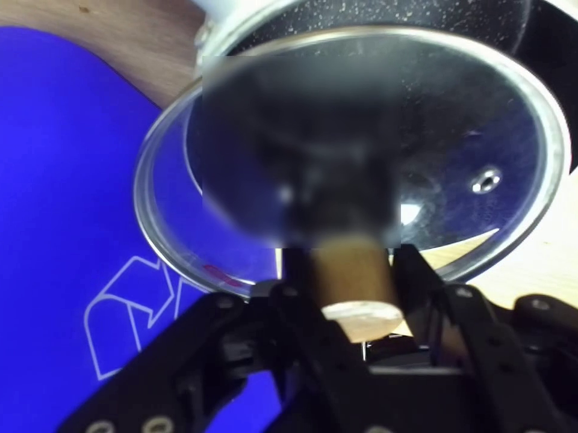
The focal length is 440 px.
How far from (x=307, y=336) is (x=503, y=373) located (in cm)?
3.9

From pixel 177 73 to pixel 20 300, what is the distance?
0.499 ft

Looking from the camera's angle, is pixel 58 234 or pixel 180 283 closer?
pixel 58 234

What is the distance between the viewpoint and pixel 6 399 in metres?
0.135

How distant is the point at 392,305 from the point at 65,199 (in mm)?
133

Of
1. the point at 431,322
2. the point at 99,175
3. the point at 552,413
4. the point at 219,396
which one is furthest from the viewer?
the point at 99,175

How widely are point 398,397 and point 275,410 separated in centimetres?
15.2

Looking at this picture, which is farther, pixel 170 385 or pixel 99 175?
pixel 99 175

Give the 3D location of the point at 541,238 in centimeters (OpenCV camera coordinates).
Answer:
(21.6, 1.9, 38.6)

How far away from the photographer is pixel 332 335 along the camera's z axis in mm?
99

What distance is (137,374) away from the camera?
0.090 metres

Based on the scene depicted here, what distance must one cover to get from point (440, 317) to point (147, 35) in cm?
20.0

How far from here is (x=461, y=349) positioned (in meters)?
0.101

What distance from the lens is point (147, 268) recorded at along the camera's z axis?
194 mm

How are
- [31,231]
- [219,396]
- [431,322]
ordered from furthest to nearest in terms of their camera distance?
[31,231] > [431,322] > [219,396]

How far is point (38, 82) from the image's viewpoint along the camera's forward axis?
7.78 inches

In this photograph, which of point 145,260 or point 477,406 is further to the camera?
point 145,260

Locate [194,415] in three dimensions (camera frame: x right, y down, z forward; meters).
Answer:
(-0.021, 0.045, 0.099)

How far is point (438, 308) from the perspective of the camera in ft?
0.427

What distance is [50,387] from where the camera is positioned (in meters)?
0.145

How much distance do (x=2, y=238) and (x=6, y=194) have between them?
0.061 ft

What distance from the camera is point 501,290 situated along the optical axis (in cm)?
46.3

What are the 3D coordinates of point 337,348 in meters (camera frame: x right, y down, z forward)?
(0.010, 0.028, 0.094)
